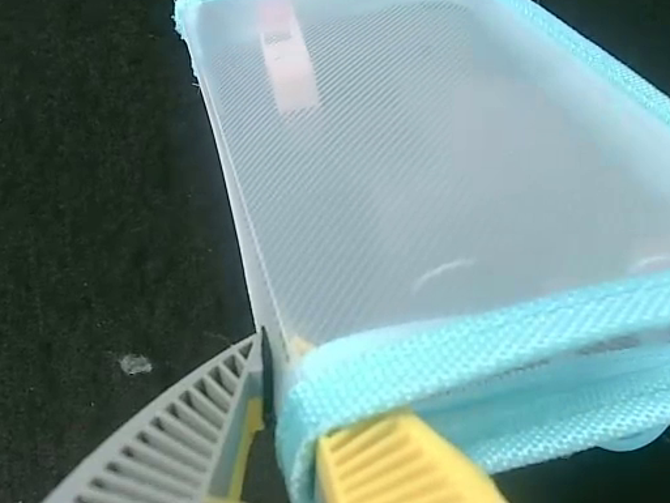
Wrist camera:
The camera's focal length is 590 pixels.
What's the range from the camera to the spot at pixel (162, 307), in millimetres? Around 277mm
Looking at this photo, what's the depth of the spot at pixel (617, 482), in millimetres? Around 230mm
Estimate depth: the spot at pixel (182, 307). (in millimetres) Around 275mm
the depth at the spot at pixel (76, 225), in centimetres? Around 29.6cm
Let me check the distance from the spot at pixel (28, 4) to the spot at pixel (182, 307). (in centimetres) Around 21.1cm
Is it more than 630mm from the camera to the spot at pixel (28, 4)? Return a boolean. False
